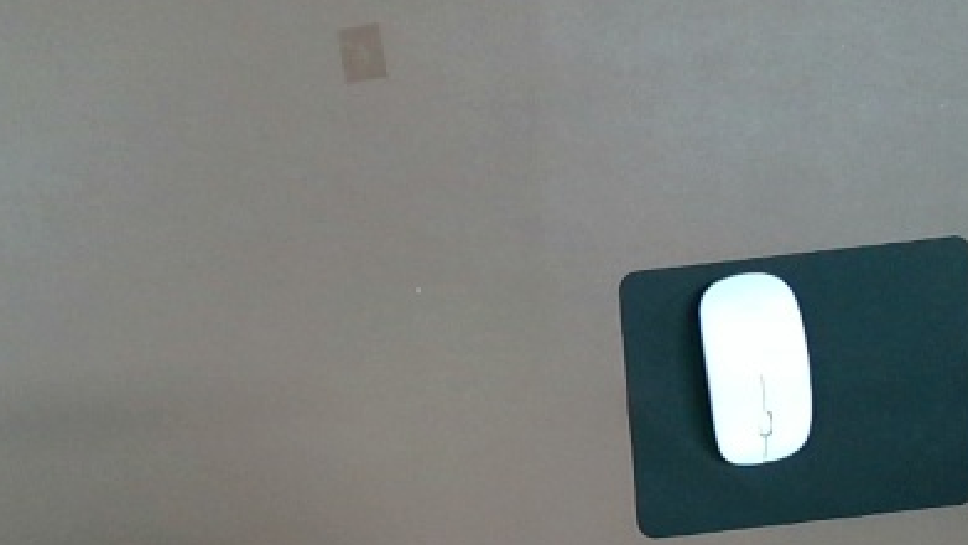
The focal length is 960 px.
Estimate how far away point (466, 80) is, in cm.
53.9
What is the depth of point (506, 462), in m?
0.577
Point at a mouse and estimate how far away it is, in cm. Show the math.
Position in the image: (748, 318)
Endpoints: (746, 273), (769, 462)
Size in the image = √((769 - 746)² + (462 - 273)²) = 190 px
True size ≈ 11.1 cm
Depth = focal length · true size / size in the image = 960 · 11.1 / 190 = 56.1 cm
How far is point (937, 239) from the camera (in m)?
0.554
